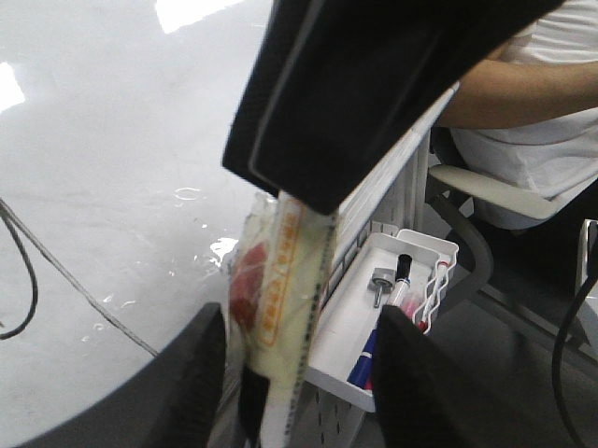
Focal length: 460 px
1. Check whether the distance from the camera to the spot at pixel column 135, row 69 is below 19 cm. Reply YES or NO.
NO.
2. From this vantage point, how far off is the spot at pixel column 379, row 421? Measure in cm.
10 cm.
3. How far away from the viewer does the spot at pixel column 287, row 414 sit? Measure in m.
0.11 m.
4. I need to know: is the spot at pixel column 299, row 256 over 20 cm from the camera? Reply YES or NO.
NO.
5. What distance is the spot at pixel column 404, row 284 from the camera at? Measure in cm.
50 cm.
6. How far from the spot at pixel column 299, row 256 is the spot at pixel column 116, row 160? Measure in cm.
18 cm.
